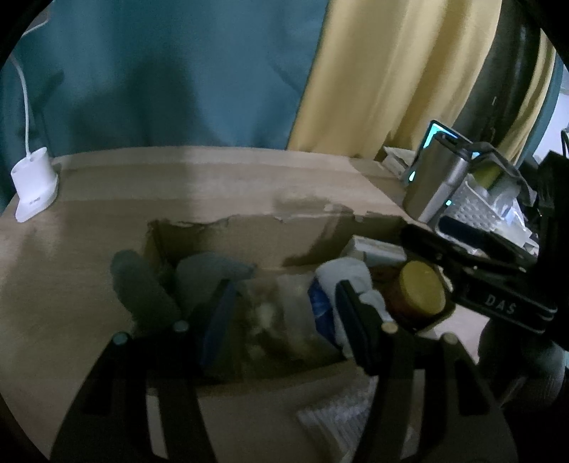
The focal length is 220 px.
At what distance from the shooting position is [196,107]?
317mm

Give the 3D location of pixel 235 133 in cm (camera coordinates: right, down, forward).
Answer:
(-9.2, -18.7, 38.3)

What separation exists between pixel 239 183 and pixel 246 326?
22.6 cm

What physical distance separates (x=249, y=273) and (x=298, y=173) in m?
0.24

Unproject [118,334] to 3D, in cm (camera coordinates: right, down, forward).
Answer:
(-6.7, 4.2, 6.3)

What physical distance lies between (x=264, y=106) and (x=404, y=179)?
1.088 ft

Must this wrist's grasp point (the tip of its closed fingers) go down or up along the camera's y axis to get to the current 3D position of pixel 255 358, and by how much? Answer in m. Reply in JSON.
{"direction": "down", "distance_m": 0.064}

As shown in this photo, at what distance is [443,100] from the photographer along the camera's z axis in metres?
0.36

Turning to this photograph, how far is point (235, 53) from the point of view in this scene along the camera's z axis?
0.26 metres

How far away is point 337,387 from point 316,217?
0.503 ft

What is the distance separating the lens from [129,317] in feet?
0.49

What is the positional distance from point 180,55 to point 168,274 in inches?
12.90

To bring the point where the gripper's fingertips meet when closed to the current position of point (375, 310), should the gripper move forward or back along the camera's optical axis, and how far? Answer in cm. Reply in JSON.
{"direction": "back", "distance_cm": 4.1}

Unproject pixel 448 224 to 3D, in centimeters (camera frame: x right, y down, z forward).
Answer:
(17.1, -0.6, 17.9)

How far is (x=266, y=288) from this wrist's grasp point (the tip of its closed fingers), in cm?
4.0

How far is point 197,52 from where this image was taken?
0.772 ft

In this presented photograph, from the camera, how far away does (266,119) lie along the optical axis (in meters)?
0.37

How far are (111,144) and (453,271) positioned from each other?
53.2 cm

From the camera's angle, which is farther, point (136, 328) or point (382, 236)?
point (382, 236)

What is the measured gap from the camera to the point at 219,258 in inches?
6.99

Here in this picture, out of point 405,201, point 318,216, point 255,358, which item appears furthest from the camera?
point 405,201

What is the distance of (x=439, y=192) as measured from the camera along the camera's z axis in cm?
30.2

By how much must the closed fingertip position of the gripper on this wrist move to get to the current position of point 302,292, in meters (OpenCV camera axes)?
(0.015, 0.014, 0.034)

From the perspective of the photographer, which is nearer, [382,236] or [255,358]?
[255,358]

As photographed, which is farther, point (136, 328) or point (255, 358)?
point (255, 358)

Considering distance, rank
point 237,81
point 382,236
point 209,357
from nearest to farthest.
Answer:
1. point 209,357
2. point 382,236
3. point 237,81

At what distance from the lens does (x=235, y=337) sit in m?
0.15
